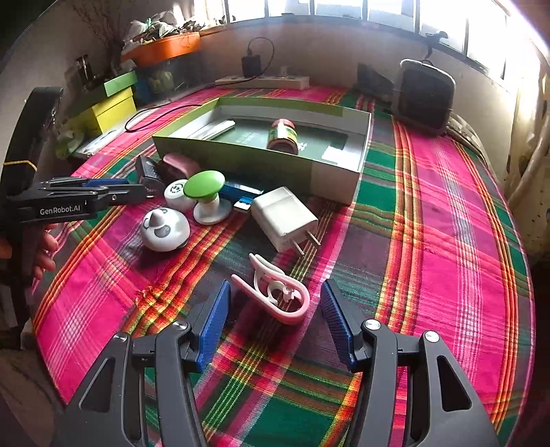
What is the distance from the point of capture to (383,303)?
0.382ft

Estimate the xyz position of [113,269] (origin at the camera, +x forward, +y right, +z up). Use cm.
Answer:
(14.0, -13.6, -3.2)

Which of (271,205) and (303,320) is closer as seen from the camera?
(303,320)

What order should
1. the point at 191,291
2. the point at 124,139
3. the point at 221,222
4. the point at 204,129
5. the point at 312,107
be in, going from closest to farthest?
the point at 191,291, the point at 221,222, the point at 312,107, the point at 204,129, the point at 124,139

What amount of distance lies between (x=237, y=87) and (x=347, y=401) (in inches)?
24.94

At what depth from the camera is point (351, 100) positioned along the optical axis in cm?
37.9

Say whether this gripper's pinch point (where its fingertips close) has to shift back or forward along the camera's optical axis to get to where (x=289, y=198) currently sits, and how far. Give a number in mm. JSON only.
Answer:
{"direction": "forward", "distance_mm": 22}

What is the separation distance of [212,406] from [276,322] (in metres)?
0.064

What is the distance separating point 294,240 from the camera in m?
0.142

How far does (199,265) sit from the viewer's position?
0.465 feet

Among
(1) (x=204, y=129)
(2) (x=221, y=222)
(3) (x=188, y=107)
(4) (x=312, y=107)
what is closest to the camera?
(2) (x=221, y=222)

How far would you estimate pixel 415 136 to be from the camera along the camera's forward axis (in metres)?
0.271

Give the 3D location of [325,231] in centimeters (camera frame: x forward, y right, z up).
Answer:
(15.5, 3.9, 0.0)

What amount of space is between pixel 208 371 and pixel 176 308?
0.046 m

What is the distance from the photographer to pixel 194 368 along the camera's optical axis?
2.42 inches

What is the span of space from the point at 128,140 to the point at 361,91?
558 mm

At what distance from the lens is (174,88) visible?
0.518m

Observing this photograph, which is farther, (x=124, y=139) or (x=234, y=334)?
(x=124, y=139)

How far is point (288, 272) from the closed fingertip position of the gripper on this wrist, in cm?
1.4

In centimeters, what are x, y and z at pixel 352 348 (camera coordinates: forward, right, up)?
(6.5, 2.9, -4.3)

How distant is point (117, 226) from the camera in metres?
0.171

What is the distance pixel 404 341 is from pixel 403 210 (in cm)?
13.3

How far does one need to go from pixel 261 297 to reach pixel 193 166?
0.146 m

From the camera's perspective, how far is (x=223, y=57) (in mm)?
508

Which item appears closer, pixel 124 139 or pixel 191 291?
pixel 191 291

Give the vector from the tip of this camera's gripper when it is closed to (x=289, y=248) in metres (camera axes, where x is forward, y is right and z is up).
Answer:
(0.016, 0.010, 0.025)

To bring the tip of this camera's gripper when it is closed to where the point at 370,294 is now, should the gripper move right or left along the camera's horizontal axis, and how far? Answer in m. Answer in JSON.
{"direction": "right", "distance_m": 0.061}
